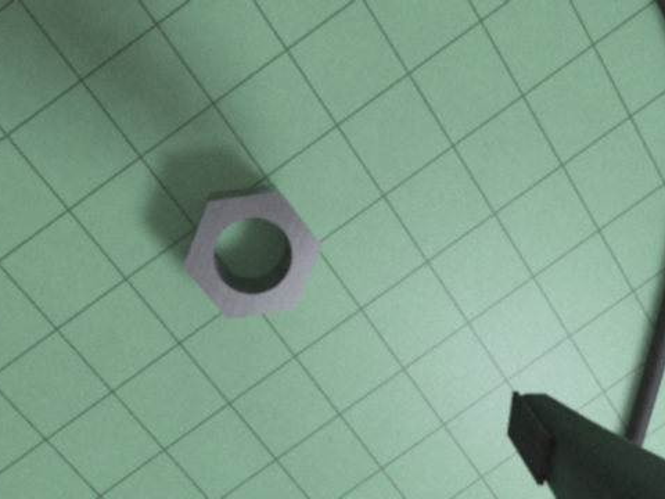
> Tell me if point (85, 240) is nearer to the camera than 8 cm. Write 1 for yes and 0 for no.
0
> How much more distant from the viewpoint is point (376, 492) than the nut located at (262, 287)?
3.5 cm
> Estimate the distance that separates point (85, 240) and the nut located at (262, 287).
5.1 cm
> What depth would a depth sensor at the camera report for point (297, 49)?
16.5 cm
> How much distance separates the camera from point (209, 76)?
16.2 cm
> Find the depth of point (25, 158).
15.7 cm
